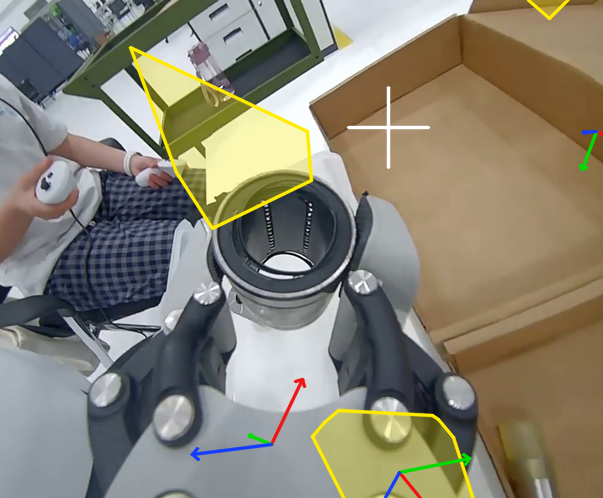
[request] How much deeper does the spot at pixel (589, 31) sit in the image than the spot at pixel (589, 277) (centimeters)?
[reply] 9.5 cm
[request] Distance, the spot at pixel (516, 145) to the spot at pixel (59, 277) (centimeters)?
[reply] 83.4 cm
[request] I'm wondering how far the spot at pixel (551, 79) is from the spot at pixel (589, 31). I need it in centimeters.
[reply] 10.4 cm
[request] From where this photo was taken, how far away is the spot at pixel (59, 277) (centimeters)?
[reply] 60.6 cm
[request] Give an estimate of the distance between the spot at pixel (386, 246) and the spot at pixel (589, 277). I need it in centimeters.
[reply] 15.0 cm
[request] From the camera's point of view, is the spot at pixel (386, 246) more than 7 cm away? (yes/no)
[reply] yes
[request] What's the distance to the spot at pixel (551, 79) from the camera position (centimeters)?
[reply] 23.7 cm
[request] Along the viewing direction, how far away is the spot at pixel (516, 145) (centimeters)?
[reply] 27.7 cm
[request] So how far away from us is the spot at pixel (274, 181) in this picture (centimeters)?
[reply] 11.3 cm
